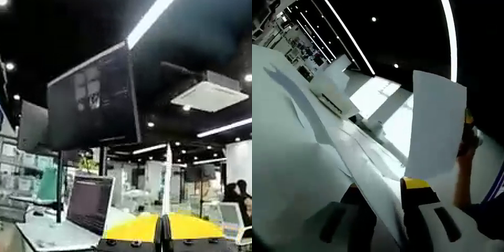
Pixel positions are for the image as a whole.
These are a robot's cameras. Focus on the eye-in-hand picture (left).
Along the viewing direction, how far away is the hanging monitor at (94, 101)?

89.8 cm.

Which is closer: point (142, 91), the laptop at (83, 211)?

The laptop at (83, 211), I think.

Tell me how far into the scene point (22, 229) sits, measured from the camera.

It's 79.6 cm away.

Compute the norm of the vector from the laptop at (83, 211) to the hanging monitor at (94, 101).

roughly 45.5 cm

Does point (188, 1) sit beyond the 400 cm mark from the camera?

No

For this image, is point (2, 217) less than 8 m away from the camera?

Yes

